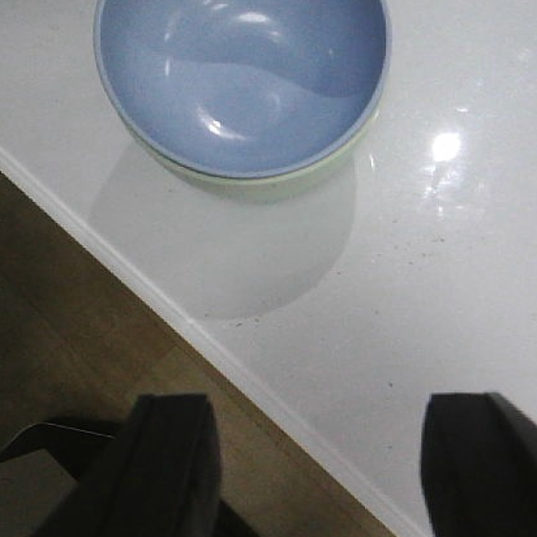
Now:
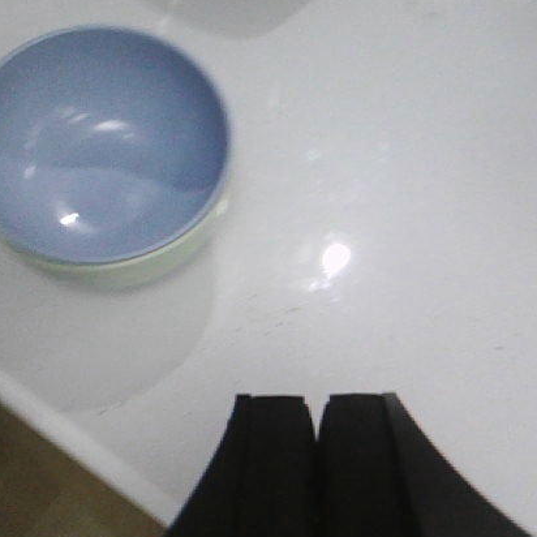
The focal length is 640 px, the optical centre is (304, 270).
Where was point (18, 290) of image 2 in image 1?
[156, 191]
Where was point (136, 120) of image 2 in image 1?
[279, 12]
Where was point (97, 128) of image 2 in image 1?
[237, 19]
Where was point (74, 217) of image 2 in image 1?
[212, 119]
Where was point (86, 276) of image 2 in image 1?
[228, 193]
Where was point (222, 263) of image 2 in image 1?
[364, 179]
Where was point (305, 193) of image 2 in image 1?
[463, 100]
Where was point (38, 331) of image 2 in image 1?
[175, 237]
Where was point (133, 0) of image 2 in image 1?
out of view
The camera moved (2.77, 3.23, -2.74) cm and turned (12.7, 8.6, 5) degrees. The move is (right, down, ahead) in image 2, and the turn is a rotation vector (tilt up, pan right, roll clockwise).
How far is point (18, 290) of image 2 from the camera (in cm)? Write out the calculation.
Same point in image 1: (156, 191)
Lens distortion: small
Corrected for the turn = (156, 191) rotated by (-12.7, -8.6, -5) degrees = (50, 351)
Parallax in y = 351 - 290 = 61 px
Pixels from centre = 351 - 270 = 81 px
Depth = (focal length * move down - pixels from centre * move ahead) / parallax = (640 * 3.23 - 81 * (-2.74)) / 61 = (2067.2 - (-221.94)) / 61 = 2289.14 / 61 = 37.5 cm
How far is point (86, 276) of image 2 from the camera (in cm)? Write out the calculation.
Same point in image 1: (228, 193)
Lens distortion: small
Corrected for the turn = (228, 193) rotated by (-12.7, -8.6, -5) degrees = (128, 347)
Parallax in y = 347 - 276 = 71 px
Pixels from centre = 347 - 270 = 77 px
Depth = (focal length * move down - pixels from centre * move ahead) / parallax = (640 * 3.23 - 77 * (-2.74)) / 71 = (2067.2 - (-210.98)) / 71 = 2278.18 / 71 = 32.1 cm
